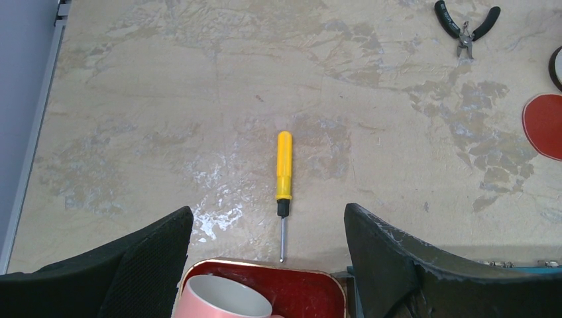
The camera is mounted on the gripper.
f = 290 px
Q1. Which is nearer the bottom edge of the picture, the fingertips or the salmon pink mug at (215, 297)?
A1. The salmon pink mug at (215, 297).

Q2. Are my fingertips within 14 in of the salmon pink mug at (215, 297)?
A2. Yes.

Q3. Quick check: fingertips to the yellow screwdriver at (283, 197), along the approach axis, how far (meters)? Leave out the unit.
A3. 0.10

